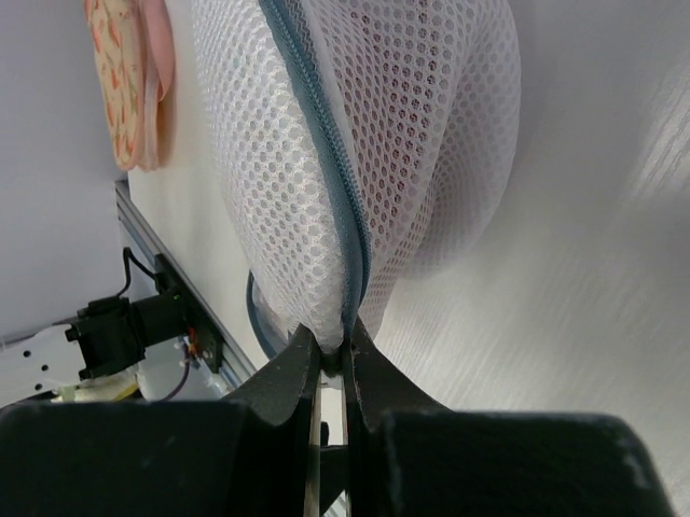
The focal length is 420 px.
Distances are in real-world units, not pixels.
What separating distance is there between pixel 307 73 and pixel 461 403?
198 millimetres

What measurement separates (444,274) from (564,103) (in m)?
0.097

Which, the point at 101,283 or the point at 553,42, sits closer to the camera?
the point at 553,42

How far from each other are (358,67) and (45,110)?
67.8 centimetres

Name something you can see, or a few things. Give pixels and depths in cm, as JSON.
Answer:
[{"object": "laundry bag", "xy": [377, 140], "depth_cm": 13.2}, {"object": "dark-red bra", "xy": [437, 65], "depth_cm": 13.6}]

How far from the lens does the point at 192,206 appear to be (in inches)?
18.69

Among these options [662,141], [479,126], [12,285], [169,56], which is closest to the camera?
[662,141]

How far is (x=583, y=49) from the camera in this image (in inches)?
5.78

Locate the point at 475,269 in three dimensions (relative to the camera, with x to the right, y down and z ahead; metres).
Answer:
(0.064, 0.004, 0.206)

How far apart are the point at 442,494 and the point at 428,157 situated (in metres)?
0.128

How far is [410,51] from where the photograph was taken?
13.2cm

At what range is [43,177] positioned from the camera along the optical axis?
25.97 inches

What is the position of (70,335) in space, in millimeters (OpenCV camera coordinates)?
(-303, 81, 461)

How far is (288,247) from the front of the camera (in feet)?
0.379

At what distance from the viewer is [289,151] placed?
0.344 ft

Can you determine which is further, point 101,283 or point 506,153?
point 101,283

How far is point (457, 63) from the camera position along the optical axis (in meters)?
0.140

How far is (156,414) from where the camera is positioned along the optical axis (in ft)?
0.109
